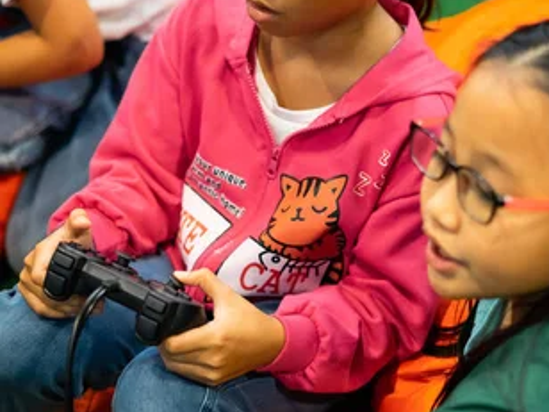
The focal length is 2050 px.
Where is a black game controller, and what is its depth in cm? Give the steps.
Pixel: (123, 291)
Edge pixels: (52, 261), (204, 323)
Span in pixels = √((204 - 52)² + (323 - 261)²) = 164 px
True span ≈ 12.1 cm
Distance from the camera = focal length · true span / span in pixels = 2050 · 12.1 / 164 = 151.2 cm
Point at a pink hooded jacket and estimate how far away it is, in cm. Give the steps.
Pixel: (275, 191)
Edge pixels: (143, 59), (425, 330)
Span in pixels = √((425 - 143)² + (330 - 59)²) = 391 px
True span ≈ 30.8 cm
Distance from the camera = focal length · true span / span in pixels = 2050 · 30.8 / 391 = 161.5 cm
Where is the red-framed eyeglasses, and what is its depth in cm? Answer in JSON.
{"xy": [480, 188], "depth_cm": 129.1}
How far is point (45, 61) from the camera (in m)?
1.832
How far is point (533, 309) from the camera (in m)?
1.356
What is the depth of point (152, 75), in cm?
167.7
